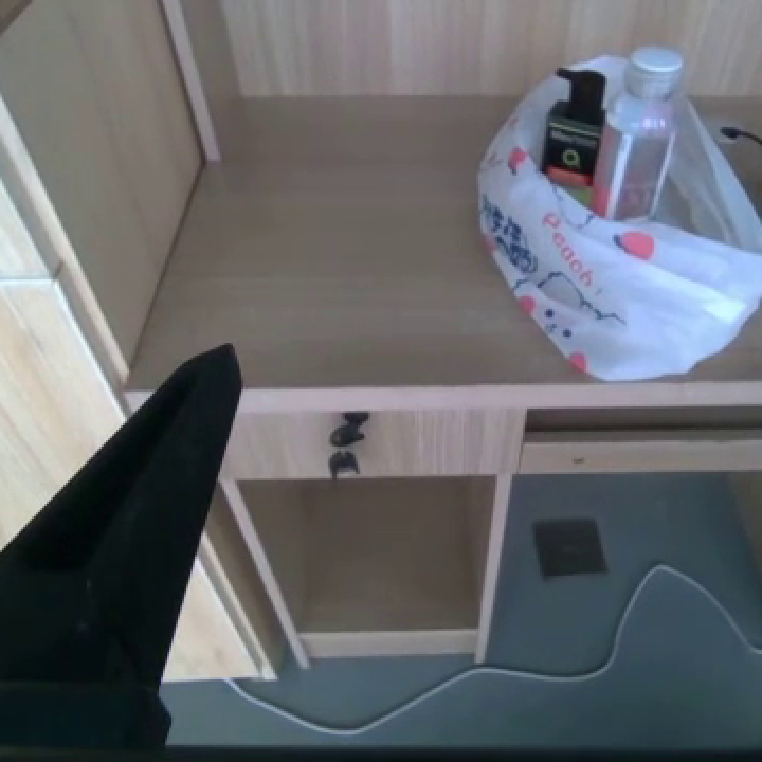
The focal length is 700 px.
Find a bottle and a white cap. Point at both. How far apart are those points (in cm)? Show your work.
Bottle: pixel (638, 130), depth ≈ 49.2 cm
White cap: pixel (657, 62), depth ≈ 47.0 cm
Difference in the image plane ≈ 3.8 cm
Depth difference = 49.2 - 47.0 = 2.2 cm
Distance = √(difference in the image plane² + depth difference²) = √(3.8² + 2.2²) = 4.4 cm
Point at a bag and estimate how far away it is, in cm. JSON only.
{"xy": [642, 293], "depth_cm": 48.8}
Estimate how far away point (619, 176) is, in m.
0.517
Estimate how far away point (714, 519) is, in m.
1.177
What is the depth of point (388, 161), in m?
0.699
